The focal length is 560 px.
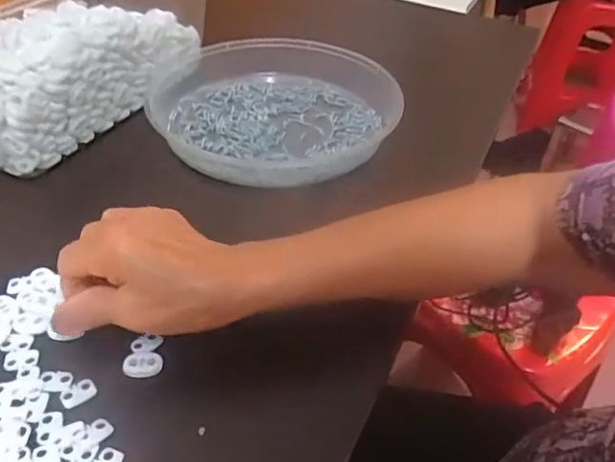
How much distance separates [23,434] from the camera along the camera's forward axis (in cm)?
29.5

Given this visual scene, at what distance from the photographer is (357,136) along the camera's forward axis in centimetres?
52.4

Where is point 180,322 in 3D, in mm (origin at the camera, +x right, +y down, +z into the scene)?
(-70, 50, 310)

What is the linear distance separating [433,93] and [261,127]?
54.5 centimetres

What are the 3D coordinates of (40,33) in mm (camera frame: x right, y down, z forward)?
(-224, -165, 470)

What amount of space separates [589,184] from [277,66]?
400 millimetres

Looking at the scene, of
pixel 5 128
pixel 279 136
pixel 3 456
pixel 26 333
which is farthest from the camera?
pixel 279 136

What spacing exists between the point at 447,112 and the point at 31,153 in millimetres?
761

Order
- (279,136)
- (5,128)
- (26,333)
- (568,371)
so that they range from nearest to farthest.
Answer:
(26,333) → (5,128) → (279,136) → (568,371)

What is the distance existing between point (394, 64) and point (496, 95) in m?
0.181

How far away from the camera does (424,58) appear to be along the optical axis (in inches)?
36.62

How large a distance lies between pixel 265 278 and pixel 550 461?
0.747 ft

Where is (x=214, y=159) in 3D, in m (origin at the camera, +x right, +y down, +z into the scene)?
(-0.077, -0.058, 0.461)

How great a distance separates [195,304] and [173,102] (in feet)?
1.039

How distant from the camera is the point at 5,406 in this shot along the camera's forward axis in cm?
30.7

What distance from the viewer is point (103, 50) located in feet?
1.564

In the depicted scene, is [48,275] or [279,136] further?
[279,136]

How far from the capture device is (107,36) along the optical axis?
480mm

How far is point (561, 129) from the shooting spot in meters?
1.655

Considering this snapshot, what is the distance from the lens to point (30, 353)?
1.105ft

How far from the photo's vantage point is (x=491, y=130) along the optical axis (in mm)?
1024

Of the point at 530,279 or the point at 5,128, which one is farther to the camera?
the point at 5,128

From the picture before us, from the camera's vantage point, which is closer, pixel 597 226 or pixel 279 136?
pixel 597 226
